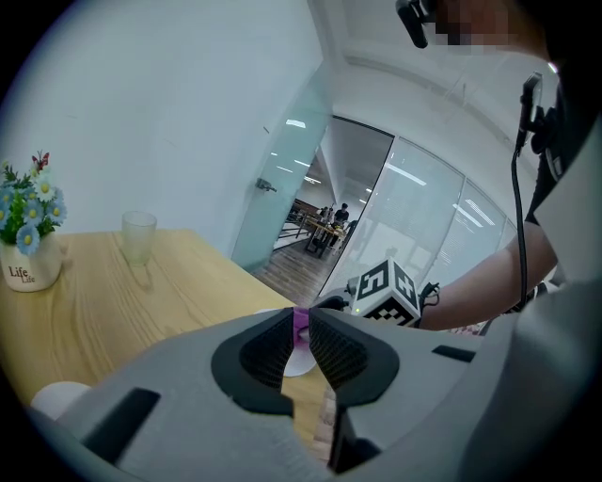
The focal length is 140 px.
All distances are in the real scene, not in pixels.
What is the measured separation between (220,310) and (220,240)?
94.0cm

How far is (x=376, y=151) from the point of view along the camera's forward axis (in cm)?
188.6

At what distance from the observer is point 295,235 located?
13.253 feet

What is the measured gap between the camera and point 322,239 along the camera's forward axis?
3711 millimetres

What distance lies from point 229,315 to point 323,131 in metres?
2.100

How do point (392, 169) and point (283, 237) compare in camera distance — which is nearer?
point (392, 169)

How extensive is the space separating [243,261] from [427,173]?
2.426 metres

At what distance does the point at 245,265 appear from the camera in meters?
1.500

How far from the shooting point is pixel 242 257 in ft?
4.418

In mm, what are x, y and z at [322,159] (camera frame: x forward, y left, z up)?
(2877, -451, 1745)

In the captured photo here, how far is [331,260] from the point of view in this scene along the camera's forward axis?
3522 millimetres

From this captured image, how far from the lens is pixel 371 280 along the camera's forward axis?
7.17 inches

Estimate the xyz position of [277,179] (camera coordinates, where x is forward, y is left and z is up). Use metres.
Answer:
(1.298, 0.237, 0.572)

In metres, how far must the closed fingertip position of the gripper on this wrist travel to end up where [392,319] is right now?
0.115

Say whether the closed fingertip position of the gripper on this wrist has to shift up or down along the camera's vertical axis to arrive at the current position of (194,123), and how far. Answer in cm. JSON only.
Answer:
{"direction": "up", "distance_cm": 59.6}

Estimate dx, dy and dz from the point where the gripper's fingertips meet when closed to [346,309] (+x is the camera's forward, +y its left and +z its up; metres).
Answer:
(0.104, -0.066, -0.063)

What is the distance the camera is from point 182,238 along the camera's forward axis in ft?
1.303

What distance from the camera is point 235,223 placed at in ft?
3.694

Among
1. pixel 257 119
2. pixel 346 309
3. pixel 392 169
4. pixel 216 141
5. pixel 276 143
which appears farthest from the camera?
pixel 392 169

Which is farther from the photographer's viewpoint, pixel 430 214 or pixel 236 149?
pixel 430 214

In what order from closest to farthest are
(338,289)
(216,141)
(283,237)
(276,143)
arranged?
(338,289) < (216,141) < (276,143) < (283,237)

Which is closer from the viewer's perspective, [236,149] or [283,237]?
[236,149]

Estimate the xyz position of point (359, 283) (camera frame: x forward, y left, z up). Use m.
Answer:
(0.201, -0.088, -0.069)

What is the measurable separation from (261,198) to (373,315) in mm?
1214

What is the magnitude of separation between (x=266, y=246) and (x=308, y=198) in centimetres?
235.2

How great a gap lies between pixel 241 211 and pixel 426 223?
6.762 feet

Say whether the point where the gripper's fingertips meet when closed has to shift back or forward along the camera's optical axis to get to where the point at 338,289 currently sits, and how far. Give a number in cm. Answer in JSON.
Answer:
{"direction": "forward", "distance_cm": 16.9}
